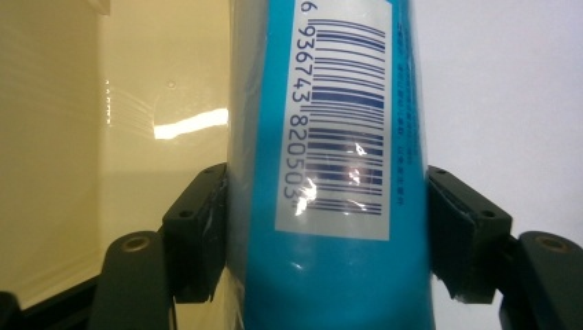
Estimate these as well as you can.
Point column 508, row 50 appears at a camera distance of 14 inches.
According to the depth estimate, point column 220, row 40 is 12 inches from the camera.
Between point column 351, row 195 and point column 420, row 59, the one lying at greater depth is point column 420, row 59.
